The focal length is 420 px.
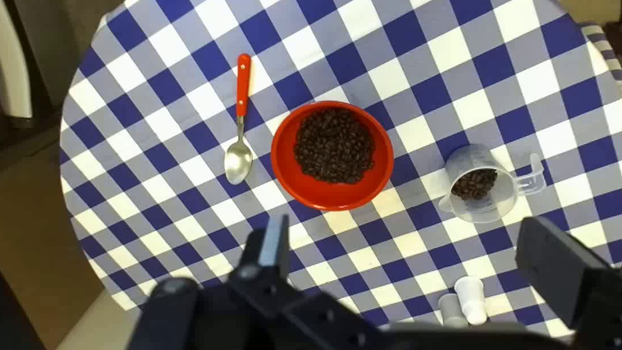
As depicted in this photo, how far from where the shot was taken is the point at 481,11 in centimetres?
50.1

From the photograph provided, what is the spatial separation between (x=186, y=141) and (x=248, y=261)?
1.839 feet

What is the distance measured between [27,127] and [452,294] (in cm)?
105.7

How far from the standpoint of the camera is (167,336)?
9.2 centimetres

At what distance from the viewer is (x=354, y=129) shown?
1.910 feet

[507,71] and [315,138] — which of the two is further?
[315,138]

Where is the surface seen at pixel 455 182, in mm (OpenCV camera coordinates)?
(184, 9, 527)

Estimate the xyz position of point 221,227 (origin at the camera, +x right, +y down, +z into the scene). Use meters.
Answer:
(-0.155, 0.092, 0.728)

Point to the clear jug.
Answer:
(496,204)

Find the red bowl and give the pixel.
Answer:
(323,192)

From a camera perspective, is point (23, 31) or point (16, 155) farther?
point (16, 155)

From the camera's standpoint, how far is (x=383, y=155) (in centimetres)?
58.0

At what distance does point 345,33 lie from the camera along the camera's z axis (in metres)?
0.539

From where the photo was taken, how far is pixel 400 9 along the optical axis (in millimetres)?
515

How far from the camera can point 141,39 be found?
58.8cm

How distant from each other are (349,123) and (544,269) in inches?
17.82

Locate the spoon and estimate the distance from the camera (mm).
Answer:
[241,109], 603 mm

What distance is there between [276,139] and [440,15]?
10.20 inches

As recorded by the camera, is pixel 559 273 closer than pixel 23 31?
Yes

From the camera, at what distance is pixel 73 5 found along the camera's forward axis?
1.383 metres
